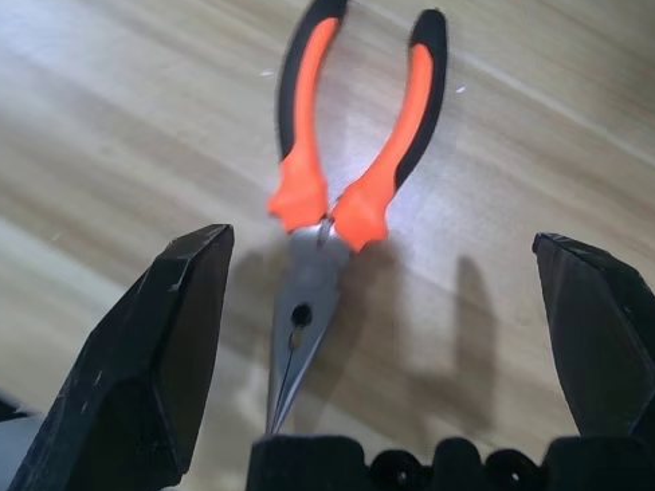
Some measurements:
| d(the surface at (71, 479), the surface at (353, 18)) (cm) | 18.7 |
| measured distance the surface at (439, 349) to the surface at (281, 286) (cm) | 6.2 |
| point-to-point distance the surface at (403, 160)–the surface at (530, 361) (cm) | 8.8 |
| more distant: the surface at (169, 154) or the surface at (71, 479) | surface at (169, 154) |
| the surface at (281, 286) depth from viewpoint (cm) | 19.1 |
